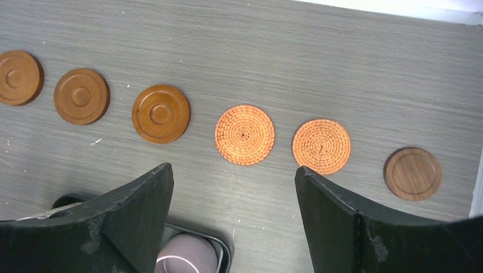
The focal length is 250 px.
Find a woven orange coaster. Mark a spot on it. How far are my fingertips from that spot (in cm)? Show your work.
Where the fingertips would meet: pixel (233, 169), depth ≈ 14.9 cm
Woven orange coaster: pixel (244, 130), depth ≈ 44.3 cm
Ahead = object depth - fingertip depth = 44.3 - 14.9 = 29.4 cm
Right of the fingertips ≈ 1.3 cm
Down from the fingertips ≈ -3.4 cm
Straight-line distance = √(ahead² + right² + down²) = √(29.4² + 1.3² + (-3.4)²) = 29.6 cm
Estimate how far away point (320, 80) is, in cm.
43.9
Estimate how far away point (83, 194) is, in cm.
46.9
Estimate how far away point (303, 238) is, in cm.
43.1
